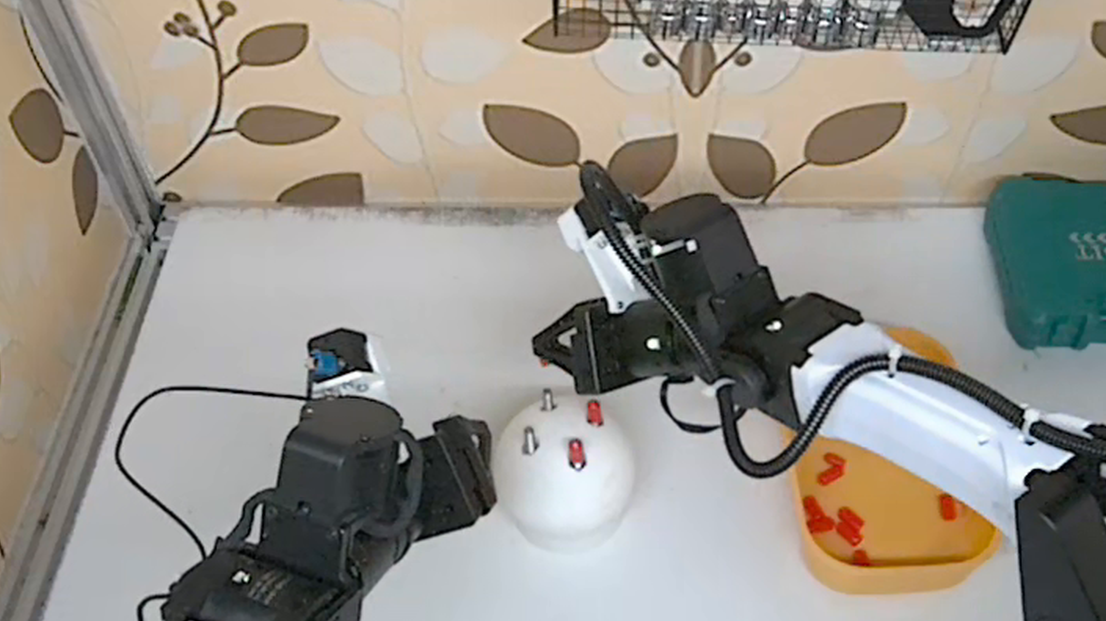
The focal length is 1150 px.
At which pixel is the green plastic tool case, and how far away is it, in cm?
(1083, 262), 112.5 cm
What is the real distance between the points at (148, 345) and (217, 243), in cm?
14.5
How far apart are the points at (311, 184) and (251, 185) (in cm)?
6.6
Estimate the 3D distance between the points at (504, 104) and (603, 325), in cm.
41.7
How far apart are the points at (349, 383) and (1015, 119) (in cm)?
76.9
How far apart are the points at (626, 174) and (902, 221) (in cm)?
29.7
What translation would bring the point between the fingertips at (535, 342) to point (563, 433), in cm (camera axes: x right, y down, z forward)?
2.4, 7.1, -2.6
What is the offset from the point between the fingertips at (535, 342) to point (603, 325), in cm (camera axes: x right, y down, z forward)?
5.6, -1.4, -9.0
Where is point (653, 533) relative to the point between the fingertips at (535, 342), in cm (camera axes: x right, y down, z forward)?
9.6, 16.5, 6.2
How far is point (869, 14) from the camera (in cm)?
89.2
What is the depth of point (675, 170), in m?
1.234
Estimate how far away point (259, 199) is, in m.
1.258
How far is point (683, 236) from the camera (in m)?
0.749
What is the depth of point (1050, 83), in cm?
114.1
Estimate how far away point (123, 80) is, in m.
1.152
